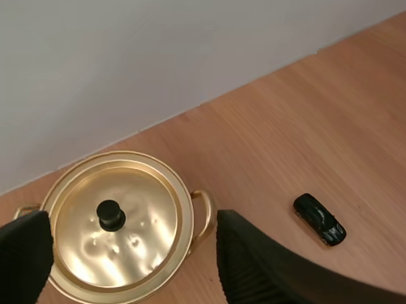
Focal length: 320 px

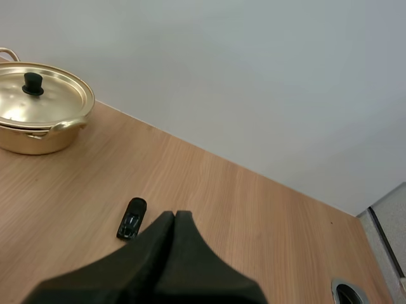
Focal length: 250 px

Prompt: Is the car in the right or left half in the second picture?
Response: left

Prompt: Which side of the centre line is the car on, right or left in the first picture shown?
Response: right

